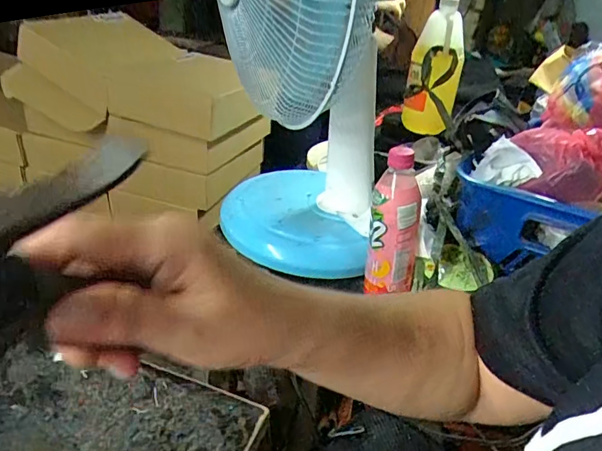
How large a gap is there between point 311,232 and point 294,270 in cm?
6.2

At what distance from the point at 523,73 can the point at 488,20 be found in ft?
1.042

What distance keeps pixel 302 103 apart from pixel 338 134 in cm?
15.2

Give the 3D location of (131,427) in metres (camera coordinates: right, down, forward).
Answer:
(-0.122, 0.145, 0.351)

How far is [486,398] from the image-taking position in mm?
342

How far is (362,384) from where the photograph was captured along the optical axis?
29.6cm

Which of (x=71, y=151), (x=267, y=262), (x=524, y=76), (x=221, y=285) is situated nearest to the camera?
(x=221, y=285)

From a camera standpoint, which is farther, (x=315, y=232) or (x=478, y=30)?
(x=478, y=30)

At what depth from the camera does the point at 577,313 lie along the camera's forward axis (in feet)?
0.833

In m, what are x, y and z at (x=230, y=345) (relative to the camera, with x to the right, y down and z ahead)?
(-0.030, 0.051, 0.205)

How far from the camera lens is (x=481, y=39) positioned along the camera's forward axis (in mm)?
1715

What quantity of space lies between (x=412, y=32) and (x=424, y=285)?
89.6 centimetres

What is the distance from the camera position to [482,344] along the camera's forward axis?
32.1cm

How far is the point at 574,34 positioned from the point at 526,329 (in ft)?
5.260

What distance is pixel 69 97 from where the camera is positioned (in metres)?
0.921

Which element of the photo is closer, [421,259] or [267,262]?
[421,259]

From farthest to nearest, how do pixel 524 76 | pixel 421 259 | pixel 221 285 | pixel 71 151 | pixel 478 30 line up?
pixel 478 30 > pixel 524 76 > pixel 71 151 > pixel 421 259 > pixel 221 285

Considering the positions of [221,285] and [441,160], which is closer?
[221,285]

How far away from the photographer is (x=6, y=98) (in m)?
0.966

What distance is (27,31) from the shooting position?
2.929ft

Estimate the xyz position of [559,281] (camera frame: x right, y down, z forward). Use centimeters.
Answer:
(14.7, 3.2, 27.6)

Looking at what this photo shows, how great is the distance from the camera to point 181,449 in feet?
1.128

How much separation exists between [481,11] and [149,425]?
1778mm
